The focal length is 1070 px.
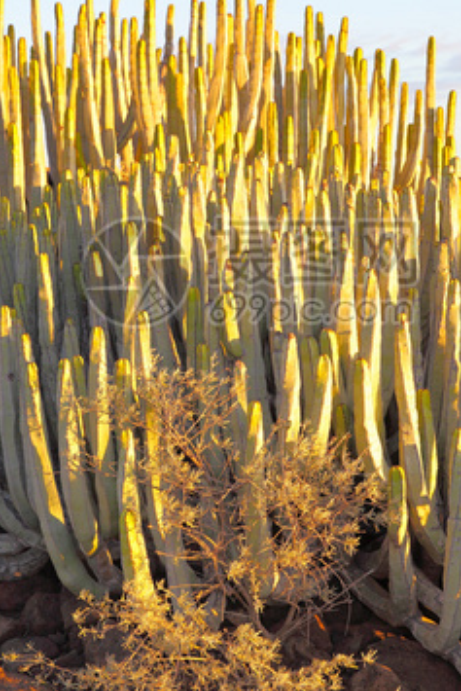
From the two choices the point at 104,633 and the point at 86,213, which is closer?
the point at 104,633

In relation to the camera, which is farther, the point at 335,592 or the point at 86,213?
the point at 86,213

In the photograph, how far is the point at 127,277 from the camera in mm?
5374

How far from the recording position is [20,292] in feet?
18.1

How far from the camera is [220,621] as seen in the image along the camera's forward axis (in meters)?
4.52

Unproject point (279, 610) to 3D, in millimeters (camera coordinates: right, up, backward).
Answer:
(223, -1203, -4970)

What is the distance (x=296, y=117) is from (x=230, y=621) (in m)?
4.70

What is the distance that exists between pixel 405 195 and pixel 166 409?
205 cm

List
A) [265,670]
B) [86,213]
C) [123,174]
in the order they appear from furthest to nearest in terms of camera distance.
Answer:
[123,174] → [86,213] → [265,670]

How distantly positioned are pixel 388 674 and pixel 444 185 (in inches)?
107

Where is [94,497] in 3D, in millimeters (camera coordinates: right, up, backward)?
(-632, -702, -5044)

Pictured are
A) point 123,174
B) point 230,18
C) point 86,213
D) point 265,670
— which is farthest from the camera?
point 230,18

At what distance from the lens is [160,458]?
4371 mm

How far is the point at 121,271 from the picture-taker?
219 inches

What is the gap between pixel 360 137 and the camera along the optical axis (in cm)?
836

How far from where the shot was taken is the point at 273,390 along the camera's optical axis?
16.9 feet

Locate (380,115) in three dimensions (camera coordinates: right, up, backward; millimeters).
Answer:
(1204, 1844, -8476)

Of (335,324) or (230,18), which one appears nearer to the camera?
(335,324)

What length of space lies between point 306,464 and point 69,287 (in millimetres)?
2014

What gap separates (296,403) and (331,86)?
462cm

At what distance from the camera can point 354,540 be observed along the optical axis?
4.28 meters

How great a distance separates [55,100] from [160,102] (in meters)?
0.84

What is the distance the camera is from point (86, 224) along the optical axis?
5803 millimetres
